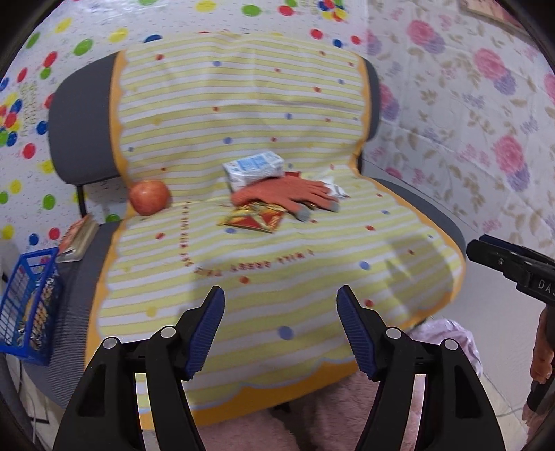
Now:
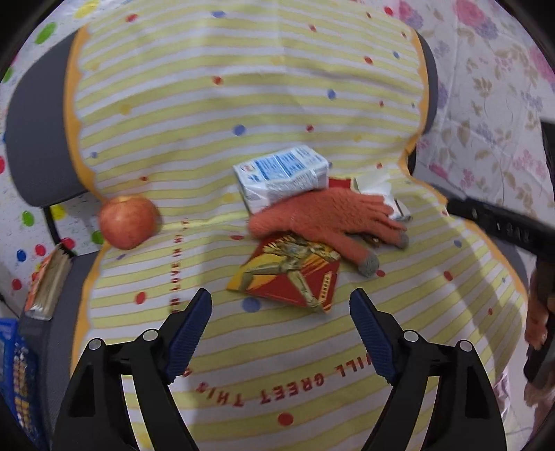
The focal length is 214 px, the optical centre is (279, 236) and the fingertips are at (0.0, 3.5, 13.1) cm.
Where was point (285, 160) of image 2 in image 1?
[256, 160]
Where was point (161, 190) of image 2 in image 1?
[174, 178]
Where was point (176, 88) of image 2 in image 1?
[191, 112]
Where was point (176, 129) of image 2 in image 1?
[189, 138]
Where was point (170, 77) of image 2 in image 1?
[187, 105]
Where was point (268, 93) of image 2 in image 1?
[246, 117]
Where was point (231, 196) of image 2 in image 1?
[221, 185]
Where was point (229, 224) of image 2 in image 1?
[219, 201]
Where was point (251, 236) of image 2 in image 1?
[233, 205]
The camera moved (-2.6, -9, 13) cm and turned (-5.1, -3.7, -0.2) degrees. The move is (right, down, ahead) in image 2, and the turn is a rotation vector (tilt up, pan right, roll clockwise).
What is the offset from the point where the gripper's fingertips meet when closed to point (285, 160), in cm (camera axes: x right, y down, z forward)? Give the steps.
Same point in image 1: (256, 160)
Lens distortion: too large to triangulate
Depth by eye ≈ 26.3 cm
Right of the camera ≈ 0.8 cm
Down from the camera ≈ -9.7 cm
From the fingertips = (right, down, depth) − fingertips = (0.8, -9.7, 26.3) − (0.0, 3.5, 13.1) = (0.8, -13.2, 13.2) cm
Between the fingers? no
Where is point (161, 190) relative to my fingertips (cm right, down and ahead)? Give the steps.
Same point in image 1: (174, 178)
Lens distortion: too large to triangulate
Depth by eye ≈ 25.0 cm
Right of the camera ≈ -15.7 cm
Down from the camera ≈ -6.1 cm
From the fingertips = (right, down, depth) − fingertips = (-15.7, -6.1, 25.0) − (0.0, 3.5, 13.1) = (-15.7, -9.6, 11.9) cm
Between the fingers? no
